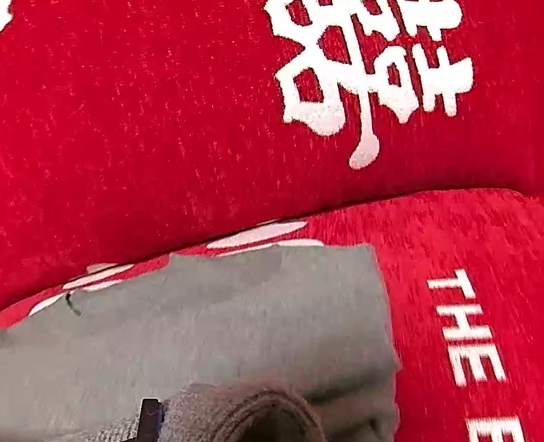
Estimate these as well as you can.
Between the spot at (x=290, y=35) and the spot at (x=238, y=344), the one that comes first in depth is the spot at (x=238, y=344).
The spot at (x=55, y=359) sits 11 in from the camera.
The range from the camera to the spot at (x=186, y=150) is 13 in.
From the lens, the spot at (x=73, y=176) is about 13 in away.
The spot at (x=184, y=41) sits 12 in from the camera.
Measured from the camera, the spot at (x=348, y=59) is 12 in away.
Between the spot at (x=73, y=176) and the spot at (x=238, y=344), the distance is 9 in.
